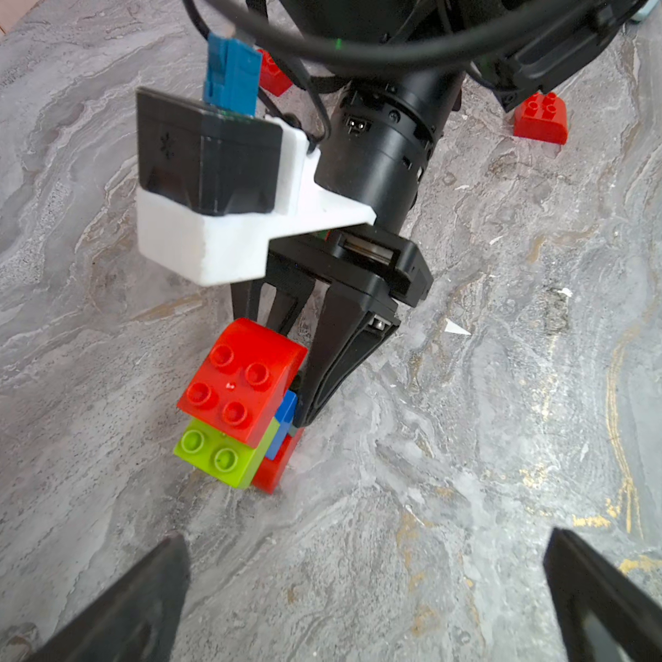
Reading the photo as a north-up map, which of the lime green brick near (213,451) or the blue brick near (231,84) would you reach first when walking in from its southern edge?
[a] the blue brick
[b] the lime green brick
[b] the lime green brick
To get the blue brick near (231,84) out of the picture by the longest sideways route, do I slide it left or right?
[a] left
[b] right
[b] right
